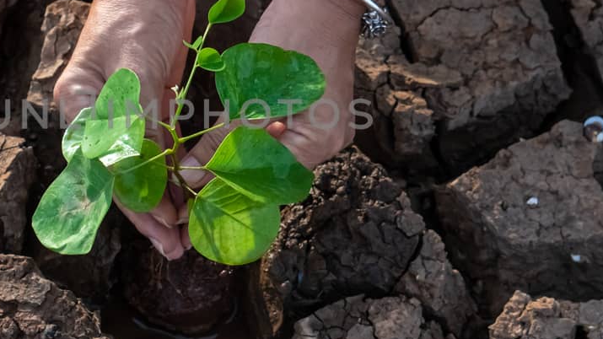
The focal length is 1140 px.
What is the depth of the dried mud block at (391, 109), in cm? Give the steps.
Edges: (393, 27), (399, 171)
Physical span ≈ 27.2 cm
Span in the image = √((399 - 393)² + (171 - 27)²) = 144 px
Depth = focal length × physical span / span in the image = 1140 × 27.2 / 144 = 215.3 cm
